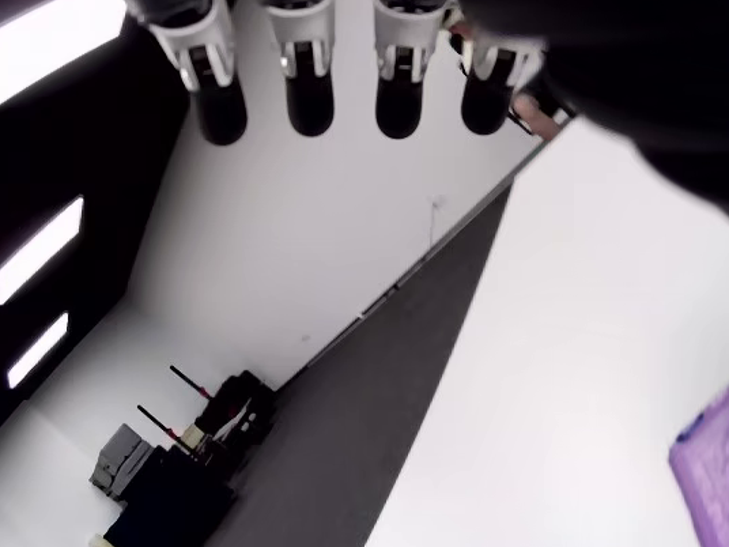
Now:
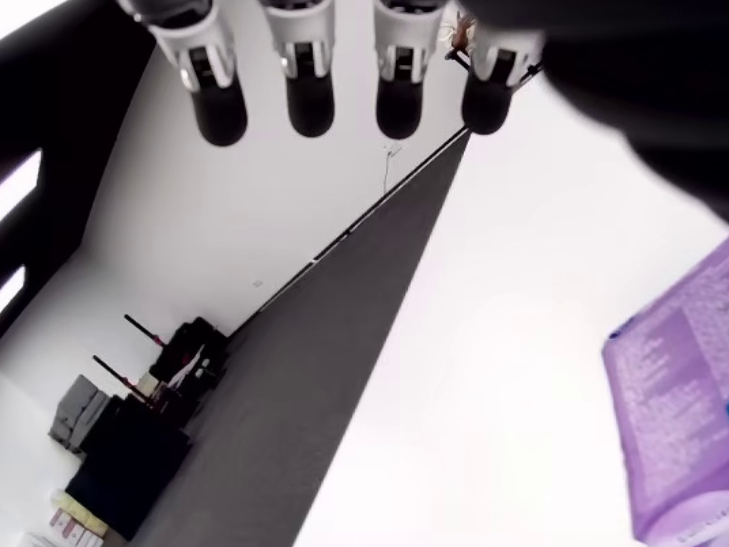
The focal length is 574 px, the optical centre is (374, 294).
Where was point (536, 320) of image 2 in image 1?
[593, 391]
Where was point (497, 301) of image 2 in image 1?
[550, 369]
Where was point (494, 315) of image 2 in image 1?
[547, 384]
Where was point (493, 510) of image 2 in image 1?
out of view
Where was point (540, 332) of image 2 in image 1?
[597, 405]
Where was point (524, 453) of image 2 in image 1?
[578, 540]
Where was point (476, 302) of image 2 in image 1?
[528, 370]
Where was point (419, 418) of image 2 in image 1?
[465, 495]
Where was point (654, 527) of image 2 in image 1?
out of view
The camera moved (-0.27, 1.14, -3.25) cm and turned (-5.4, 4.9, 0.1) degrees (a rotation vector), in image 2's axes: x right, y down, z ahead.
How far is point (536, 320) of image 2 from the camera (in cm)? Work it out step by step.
Same point in image 1: (593, 391)
Lens distortion: too large to triangulate
Estimated depth ~ 41.0 cm
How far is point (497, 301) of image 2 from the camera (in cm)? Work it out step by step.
Same point in image 1: (550, 369)
Lens distortion: too large to triangulate
Estimated depth ~ 48.1 cm
